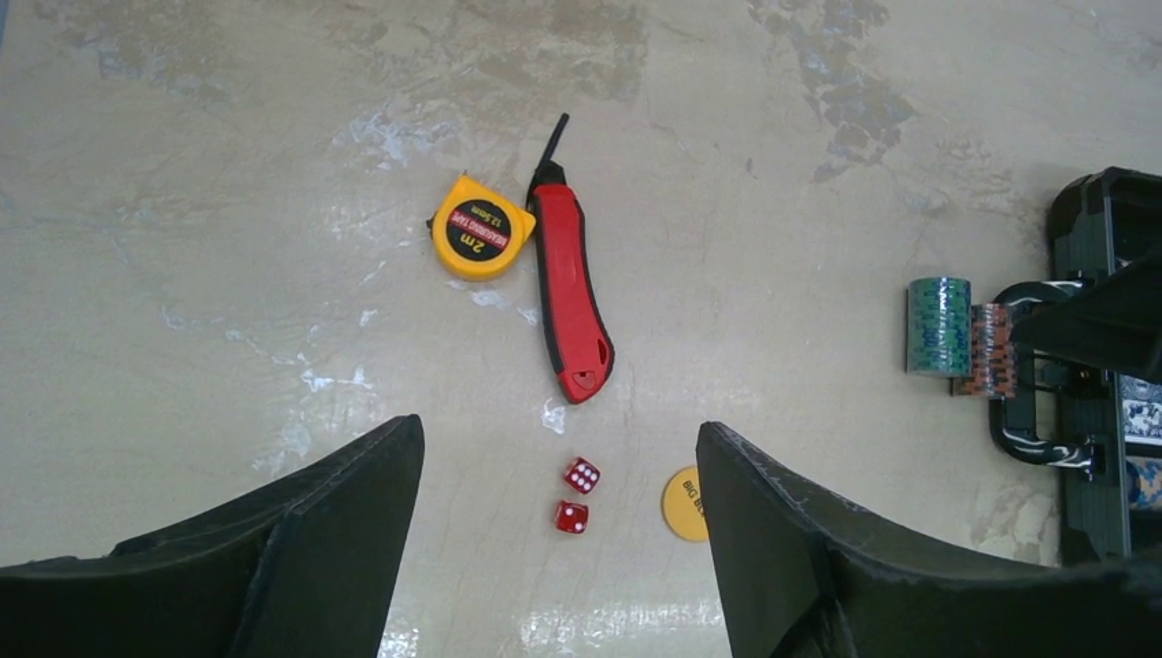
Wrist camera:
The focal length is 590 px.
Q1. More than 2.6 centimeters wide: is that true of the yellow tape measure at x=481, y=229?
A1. Yes

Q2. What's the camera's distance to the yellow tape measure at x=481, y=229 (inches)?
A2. Roughly 14.5 inches

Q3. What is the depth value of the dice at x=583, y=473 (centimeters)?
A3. Roughly 36.8 centimeters

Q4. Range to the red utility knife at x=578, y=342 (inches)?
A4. Roughly 14.6 inches

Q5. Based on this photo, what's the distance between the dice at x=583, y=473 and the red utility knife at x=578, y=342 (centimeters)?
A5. Roughly 8.2 centimeters

